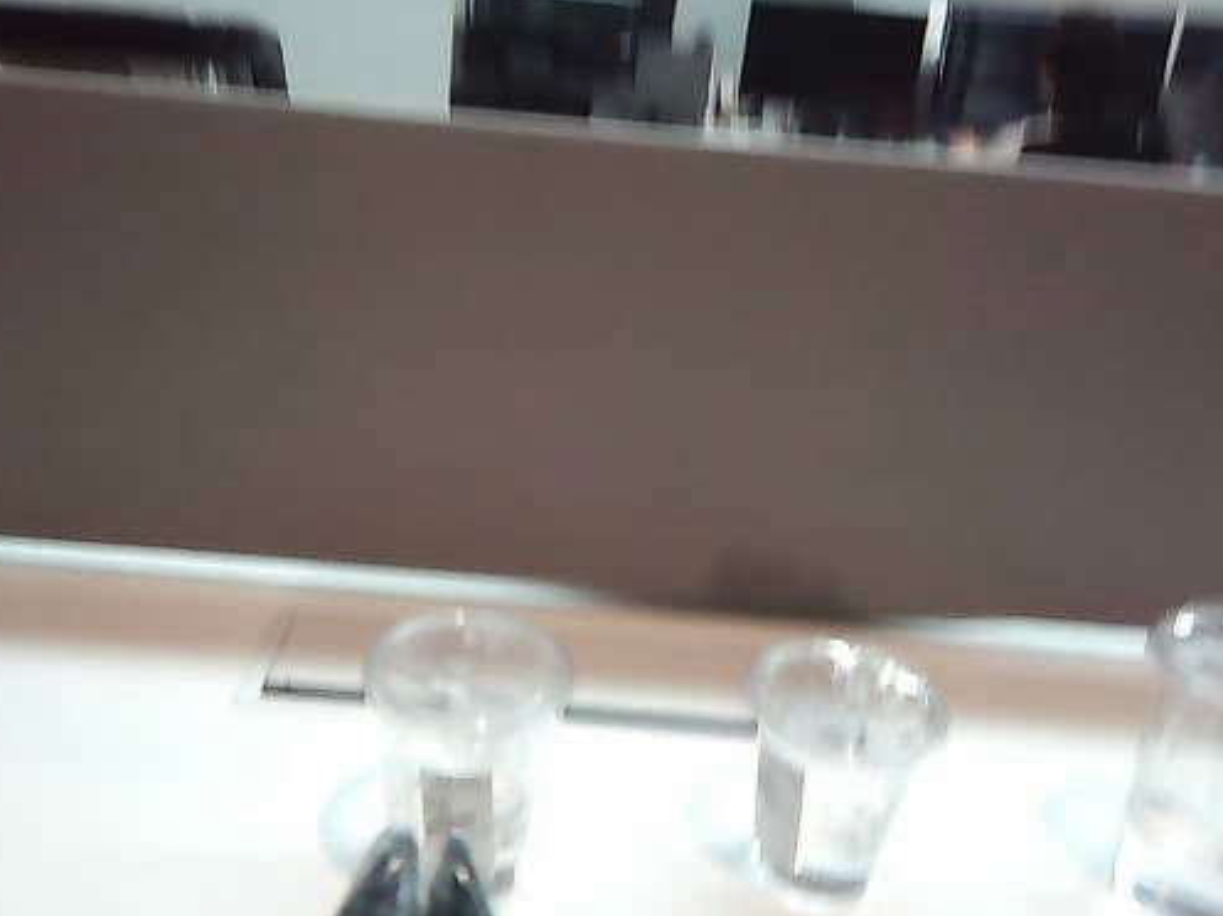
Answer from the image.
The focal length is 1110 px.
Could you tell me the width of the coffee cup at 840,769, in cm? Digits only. 7.4
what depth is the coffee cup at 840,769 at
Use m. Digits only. 0.513
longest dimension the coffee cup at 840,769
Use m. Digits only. 0.124
